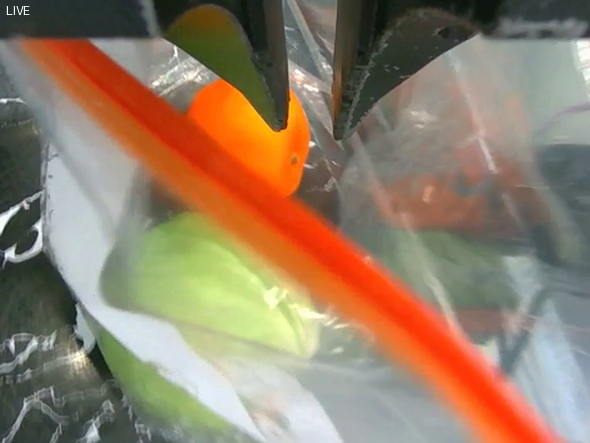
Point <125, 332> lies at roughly 244 mm from the camera.
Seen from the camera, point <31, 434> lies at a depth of 235 mm.
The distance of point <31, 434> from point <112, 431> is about 36 mm.
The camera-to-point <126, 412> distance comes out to 257 mm.
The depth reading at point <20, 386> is 234 mm.
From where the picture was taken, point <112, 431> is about 253 mm away.
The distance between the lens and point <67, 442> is 242 mm.
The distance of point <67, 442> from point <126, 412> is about 28 mm.
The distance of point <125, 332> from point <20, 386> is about 51 mm.
